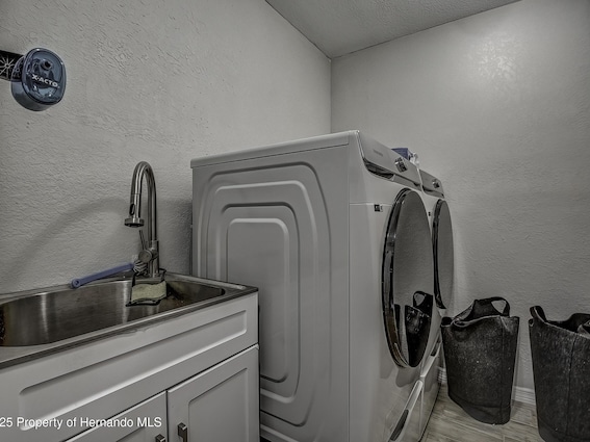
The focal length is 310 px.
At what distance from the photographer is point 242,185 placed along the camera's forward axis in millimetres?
1474

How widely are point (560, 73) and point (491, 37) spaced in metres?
0.57

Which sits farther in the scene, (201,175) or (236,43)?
(236,43)

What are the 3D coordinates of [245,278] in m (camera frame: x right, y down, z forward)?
(-0.24, 0.27, 1.49)

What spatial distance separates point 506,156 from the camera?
2275 mm

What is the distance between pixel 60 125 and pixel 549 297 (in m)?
3.06

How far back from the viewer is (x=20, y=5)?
1231mm

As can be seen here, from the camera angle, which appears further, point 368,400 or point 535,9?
point 535,9

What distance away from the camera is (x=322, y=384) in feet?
4.03

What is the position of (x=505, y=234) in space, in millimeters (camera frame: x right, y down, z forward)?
(1600, 103, 2272)

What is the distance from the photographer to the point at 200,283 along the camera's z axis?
1.44m

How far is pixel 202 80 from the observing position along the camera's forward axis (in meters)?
1.93

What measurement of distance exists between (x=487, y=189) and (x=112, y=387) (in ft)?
8.46

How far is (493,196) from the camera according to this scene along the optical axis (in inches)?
91.1

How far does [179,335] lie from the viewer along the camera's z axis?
3.30ft

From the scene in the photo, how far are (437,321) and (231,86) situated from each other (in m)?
2.15

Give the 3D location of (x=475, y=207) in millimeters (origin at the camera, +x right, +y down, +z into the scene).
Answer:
(1431, -107, 2383)

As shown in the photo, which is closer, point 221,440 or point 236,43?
point 221,440

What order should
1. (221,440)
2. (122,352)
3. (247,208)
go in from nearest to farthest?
(122,352) → (221,440) → (247,208)

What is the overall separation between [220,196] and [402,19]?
2.20 meters

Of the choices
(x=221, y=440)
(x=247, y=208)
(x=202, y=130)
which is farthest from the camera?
(x=202, y=130)

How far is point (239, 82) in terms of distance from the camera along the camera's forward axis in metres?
2.18

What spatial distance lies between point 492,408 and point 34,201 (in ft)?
8.98
